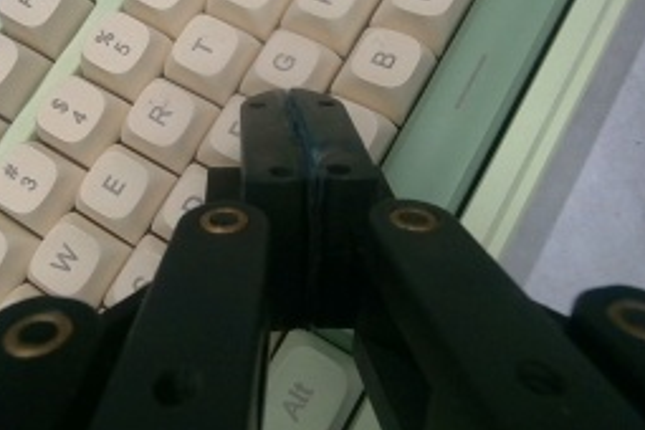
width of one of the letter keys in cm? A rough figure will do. About 2cm
